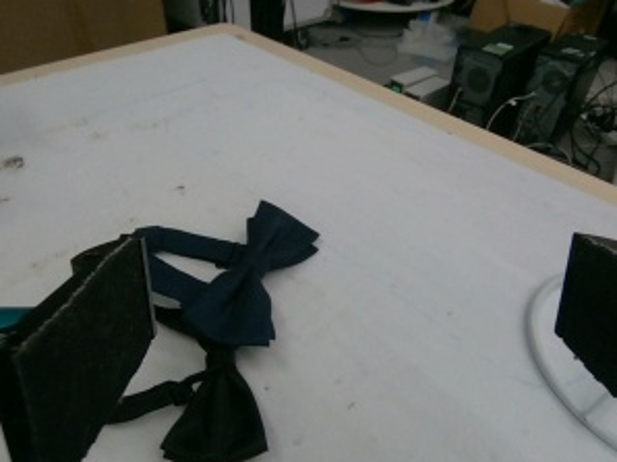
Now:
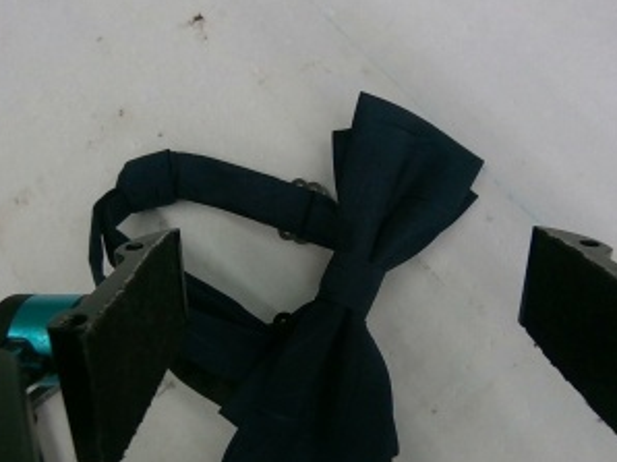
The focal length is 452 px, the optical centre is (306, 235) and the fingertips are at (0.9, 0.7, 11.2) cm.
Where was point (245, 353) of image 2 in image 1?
[191, 290]
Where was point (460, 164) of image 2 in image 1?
[307, 231]
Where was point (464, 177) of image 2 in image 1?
[310, 237]
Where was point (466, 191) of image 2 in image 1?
[312, 242]
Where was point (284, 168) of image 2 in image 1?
[220, 236]
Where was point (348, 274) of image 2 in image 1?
[250, 256]
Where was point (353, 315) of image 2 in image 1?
[253, 270]
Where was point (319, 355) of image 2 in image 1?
[233, 286]
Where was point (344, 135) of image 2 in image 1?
[251, 219]
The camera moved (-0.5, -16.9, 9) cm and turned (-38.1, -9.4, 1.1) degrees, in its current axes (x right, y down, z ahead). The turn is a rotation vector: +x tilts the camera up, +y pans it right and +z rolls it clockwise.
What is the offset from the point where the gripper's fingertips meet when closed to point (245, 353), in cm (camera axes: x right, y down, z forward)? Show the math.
Same point in image 1: (191, 290)
Lens distortion: small
Corrected for the turn = (191, 290) rotated by (38.1, 9.4, -1.1) degrees = (257, -34)
Parallax in y = -34 - 353 = -387 px
Pixels from centre = -34 - 235 = -269 px
Depth = (focal length * move down - pixels from centre * move ahead) / parallax = (452 * (-16.9) - (-269) * 9) / (-387) = (-7638.8 - (-2421)) / (-387) = -5217.8 / (-387) = 13.5 cm
Right of the camera = (x - centre x) * depth / focal length = (245 - 306) * 13.5 / 452 = -1.8 cm
Down from the camera = (y - centre y) * depth / focal length = (353 - 235) * 13.5 / 452 = 3.5 cm
From the fingertips = (right, down, depth) - fingertips = (-1.8, 3.5, 13.5) - (0.9, 0.7, 11.2) = (-2.7, 2.8, 2.3) cm
Would the fingertips close on that exact spot? no
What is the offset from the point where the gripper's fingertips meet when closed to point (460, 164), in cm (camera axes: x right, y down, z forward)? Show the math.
Same point in image 1: (307, 231)
Lens distortion: small
Corrected for the turn = (307, 231) rotated by (38.1, 9.4, -1.1) degrees = (392, -131)
Parallax in y = -131 - 164 = -295 px
Pixels from centre = -131 - 235 = -366 px
Depth = (focal length * move down - pixels from centre * move ahead) / parallax = (452 * (-16.9) - (-366) * 9) / (-295) = (-7638.8 - (-3294)) / (-295) = -4344.8 / (-295) = 14.7 cm
Right of the camera = (x - centre x) * depth / focal length = (460 - 306) * 14.7 / 452 = 5.0 cm
Down from the camera = (y - centre y) * depth / focal length = (164 - 235) * 14.7 / 452 = -2.3 cm
From the fingertips = (right, down, depth) - fingertips = (5.0, -2.3, 14.7) - (0.9, 0.7, 11.2) = (4.1, -3.0, 3.5) cm
Would the fingertips close on that exact spot? no
